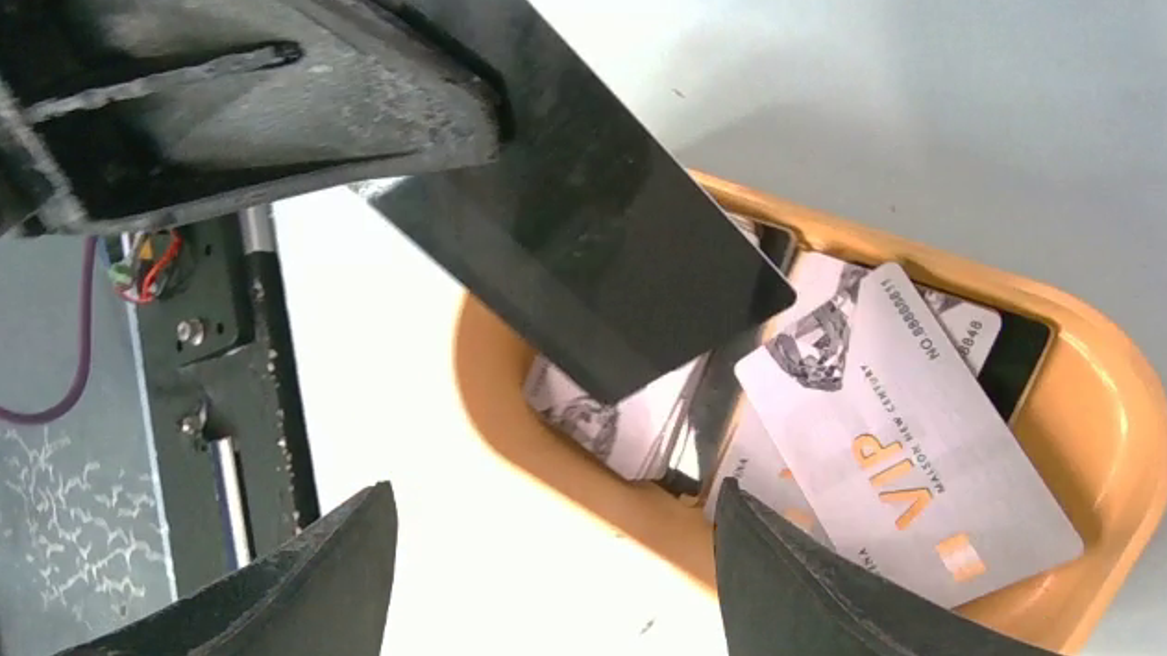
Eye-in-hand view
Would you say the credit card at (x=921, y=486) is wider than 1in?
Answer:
Yes.
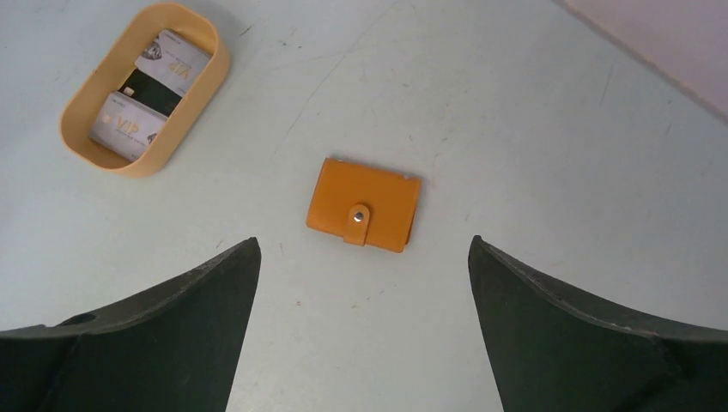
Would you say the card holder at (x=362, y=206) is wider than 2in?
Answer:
Yes.
